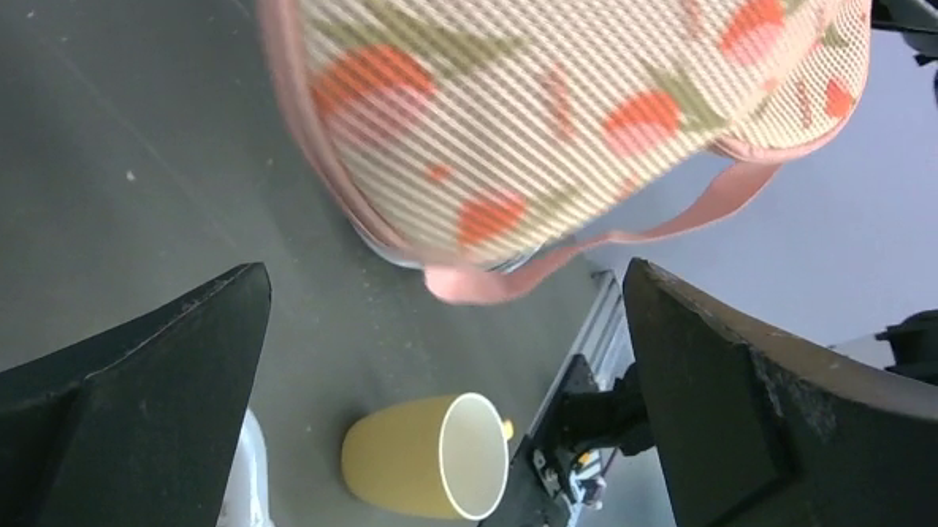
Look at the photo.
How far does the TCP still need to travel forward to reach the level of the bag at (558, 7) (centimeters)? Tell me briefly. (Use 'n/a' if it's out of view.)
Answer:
Roughly 5.4 cm ahead of the tips.
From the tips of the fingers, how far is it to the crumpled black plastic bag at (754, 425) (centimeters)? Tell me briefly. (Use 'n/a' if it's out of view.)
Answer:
n/a
